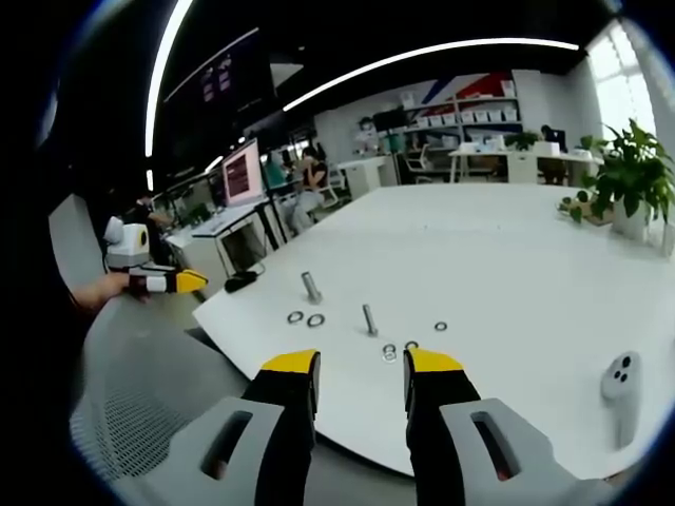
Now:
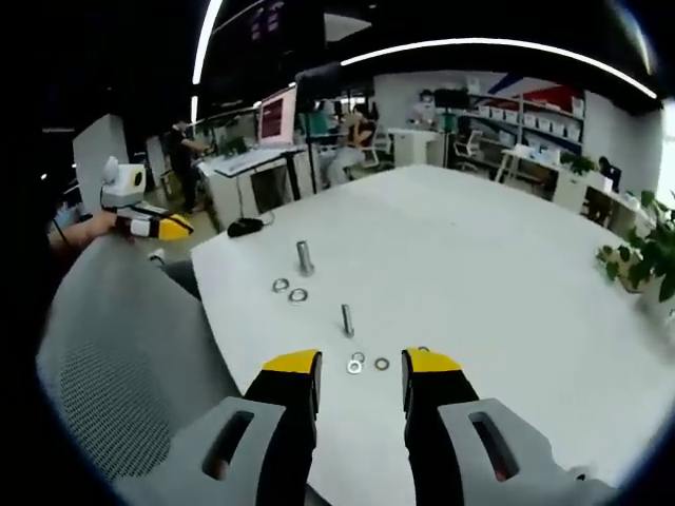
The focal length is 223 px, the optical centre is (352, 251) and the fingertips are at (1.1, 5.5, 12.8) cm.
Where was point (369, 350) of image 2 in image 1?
[398, 341]
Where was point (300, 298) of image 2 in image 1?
[318, 322]
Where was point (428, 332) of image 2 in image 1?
[444, 313]
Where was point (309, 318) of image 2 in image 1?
[332, 336]
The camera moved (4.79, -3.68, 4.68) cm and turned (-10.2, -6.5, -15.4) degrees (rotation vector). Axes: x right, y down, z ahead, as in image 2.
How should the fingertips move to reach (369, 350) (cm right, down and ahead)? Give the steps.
Match in image 1: (398, 341)
Lens distortion: small
Corrected for the turn = (398, 341) rotated by (10.2, 6.5, 15.4) degrees = (402, 311)
Parallax in y = 311 − 350 = -39 px
Pixels from centre = 311 − 251 = 60 px
Depth = (focal length × move down − pixels from centre × move ahead) ÷ parallax = (223 × (-3.68) − 60 × 4.68) ÷ (-39) = (-820.64 − 280.8) ÷ (-39) = -1101.44 ÷ (-39) = 28.2 cm
Right of the camera ≈ 2.3 cm
Down from the camera ≈ 13.5 cm
Offset = (right, down, depth) − fingertips = (2.3, 13.5, 28.2) − (1.1, 5.5, 12.8) = (1.2, 8.0, 15.4) cm
If I closed now, would that point be between the fingertips? no
